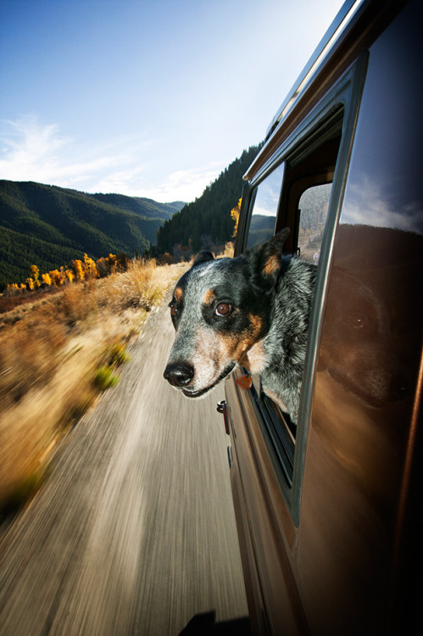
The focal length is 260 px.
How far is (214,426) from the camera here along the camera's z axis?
3.13m

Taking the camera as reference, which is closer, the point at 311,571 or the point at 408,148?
the point at 408,148

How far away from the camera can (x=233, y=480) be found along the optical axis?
6.12 ft

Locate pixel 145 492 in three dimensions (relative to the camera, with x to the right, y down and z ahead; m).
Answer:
(-0.59, 1.57, 2.32)

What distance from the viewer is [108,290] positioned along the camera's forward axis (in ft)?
30.4

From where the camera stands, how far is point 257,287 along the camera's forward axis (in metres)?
1.86

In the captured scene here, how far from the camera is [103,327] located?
653 cm

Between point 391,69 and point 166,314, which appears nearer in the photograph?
point 391,69

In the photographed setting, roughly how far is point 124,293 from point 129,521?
26.0ft

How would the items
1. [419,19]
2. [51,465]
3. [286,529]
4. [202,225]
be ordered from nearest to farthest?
[419,19]
[286,529]
[51,465]
[202,225]

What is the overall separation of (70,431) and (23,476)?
72 cm

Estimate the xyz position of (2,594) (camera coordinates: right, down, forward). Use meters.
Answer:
(-1.38, 1.82, 1.70)

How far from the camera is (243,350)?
1827 mm

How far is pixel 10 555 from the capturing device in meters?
1.89

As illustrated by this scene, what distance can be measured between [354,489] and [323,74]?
1.25 m

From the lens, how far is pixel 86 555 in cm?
187

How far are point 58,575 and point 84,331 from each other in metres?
5.24

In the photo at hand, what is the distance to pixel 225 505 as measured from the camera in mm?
2178

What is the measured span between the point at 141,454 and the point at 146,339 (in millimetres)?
3691

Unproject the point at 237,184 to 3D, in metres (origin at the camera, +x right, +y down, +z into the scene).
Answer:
(7.06, -35.87, 69.25)

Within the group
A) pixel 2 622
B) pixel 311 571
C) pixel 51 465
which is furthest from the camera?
pixel 51 465

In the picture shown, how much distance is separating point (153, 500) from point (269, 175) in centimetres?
296

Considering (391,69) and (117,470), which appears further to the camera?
(117,470)
